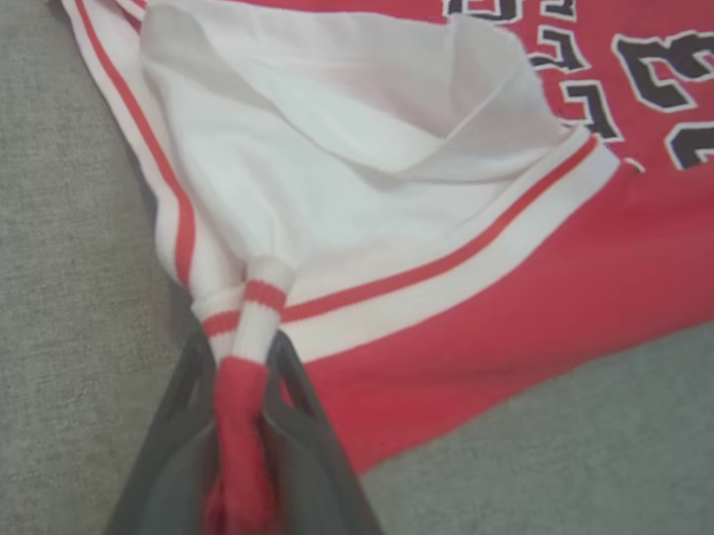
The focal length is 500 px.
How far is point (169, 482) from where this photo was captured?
6.1 cm

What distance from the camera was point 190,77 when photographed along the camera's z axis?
0.454ft

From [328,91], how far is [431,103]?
31mm

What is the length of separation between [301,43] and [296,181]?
56mm

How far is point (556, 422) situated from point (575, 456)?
11 millimetres

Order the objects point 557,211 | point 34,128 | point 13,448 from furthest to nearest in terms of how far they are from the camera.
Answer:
point 557,211
point 34,128
point 13,448

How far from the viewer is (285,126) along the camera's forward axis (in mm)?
141

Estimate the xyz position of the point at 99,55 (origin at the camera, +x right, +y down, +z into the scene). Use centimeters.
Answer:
(-7.8, -6.6, 14.4)

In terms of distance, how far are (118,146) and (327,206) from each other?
0.211 feet

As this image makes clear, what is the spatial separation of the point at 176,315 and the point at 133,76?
0.076 m

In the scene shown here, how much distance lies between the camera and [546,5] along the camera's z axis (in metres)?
0.228

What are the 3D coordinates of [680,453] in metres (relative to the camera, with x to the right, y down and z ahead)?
(0.100, 0.059, 0.170)

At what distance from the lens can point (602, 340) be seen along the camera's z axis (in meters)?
0.166

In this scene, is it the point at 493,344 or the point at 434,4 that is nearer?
the point at 493,344

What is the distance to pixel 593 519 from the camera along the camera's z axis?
14.9 cm

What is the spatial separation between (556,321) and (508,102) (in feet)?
0.211

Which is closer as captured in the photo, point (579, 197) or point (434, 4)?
point (579, 197)

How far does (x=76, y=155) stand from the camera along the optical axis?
13.1cm

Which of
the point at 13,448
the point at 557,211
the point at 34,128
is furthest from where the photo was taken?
the point at 557,211

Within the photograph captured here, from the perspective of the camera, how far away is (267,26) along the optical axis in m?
0.158

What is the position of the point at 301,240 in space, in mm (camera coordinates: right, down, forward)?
(-13, -6, 121)

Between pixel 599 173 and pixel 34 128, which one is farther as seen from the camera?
pixel 599 173

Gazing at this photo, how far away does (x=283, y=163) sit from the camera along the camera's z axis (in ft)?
0.431
